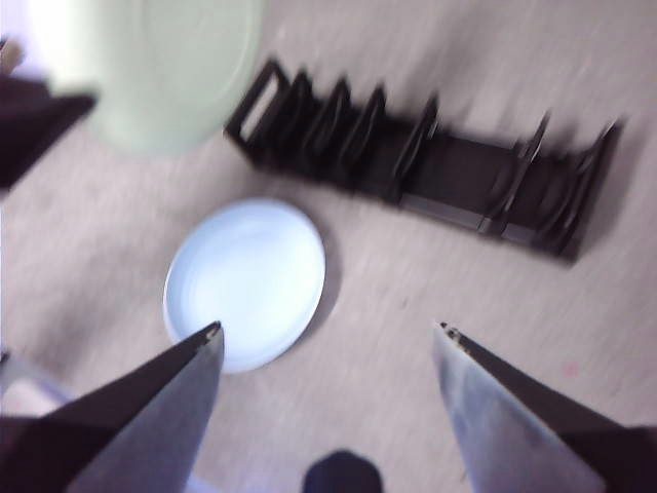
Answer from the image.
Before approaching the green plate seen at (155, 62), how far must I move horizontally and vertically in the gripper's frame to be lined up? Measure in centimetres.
Go 12.6 cm left and 7.4 cm up.

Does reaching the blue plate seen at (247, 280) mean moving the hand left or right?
Going by the photo, left.

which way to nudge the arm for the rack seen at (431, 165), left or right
Right for the rack seen at (431, 165).

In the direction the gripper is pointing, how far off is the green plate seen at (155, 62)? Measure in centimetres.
23.5 cm forward.

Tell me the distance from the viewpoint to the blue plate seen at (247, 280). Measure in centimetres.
It's 54.7 cm away.

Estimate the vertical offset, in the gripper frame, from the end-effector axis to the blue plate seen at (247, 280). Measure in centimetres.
Go 16.5 cm down.

